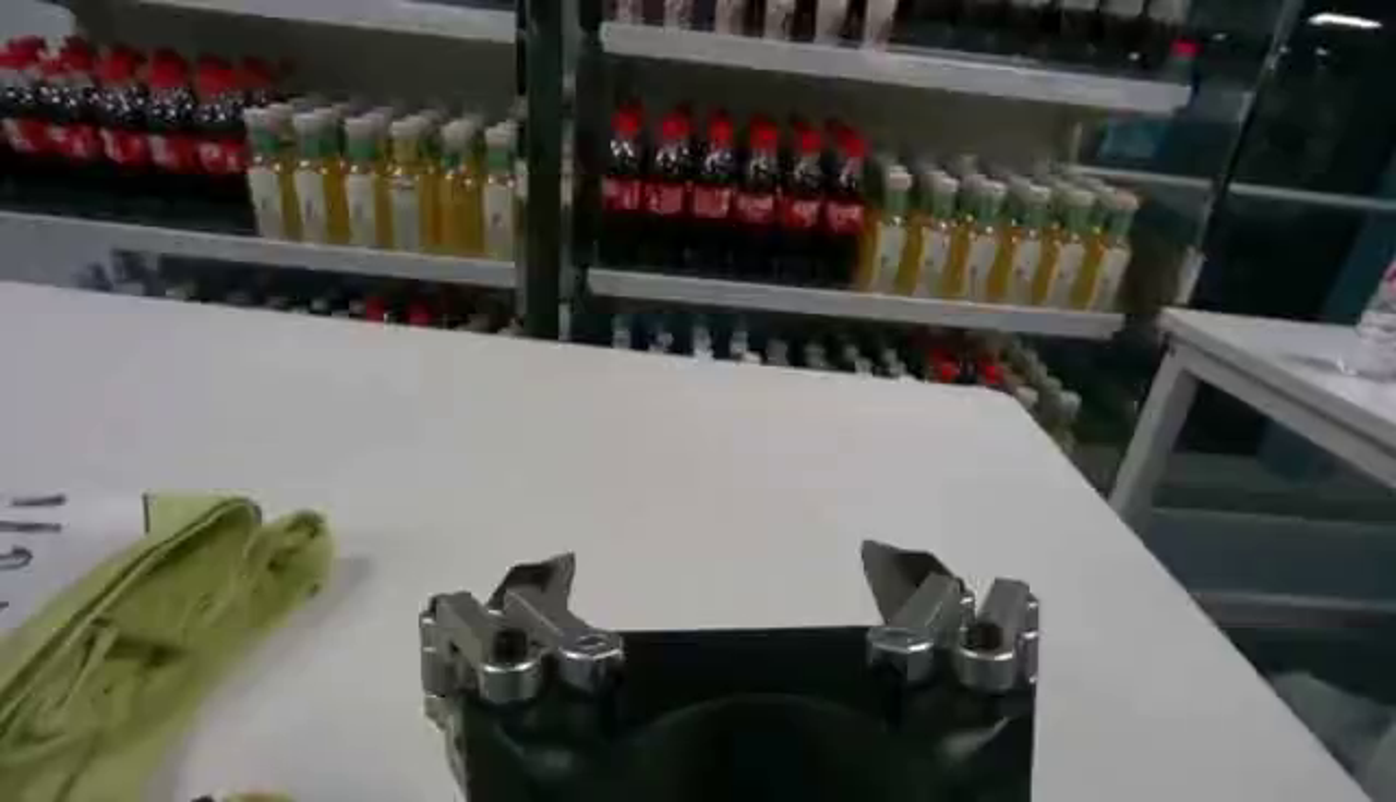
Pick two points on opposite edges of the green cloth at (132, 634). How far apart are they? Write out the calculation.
Actual size ≈ 6.4 cm
Endpoints: (72, 585), (204, 693)
Size in the image = sqrt((204 - 72)^2 + (693 - 585)^2) = 171 px
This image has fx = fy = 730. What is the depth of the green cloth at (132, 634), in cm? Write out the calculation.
Depth = focal length * actual size / size in the image = 730 * 6.4 / 171 = 27.3 cm
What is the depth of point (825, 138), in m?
1.142
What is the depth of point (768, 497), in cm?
47.0
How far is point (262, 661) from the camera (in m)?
0.304
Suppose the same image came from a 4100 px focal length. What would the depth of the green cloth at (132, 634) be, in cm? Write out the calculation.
Depth = focal length * actual size / size in the image = 4100 * 6.4 / 171 = 153.5 cm
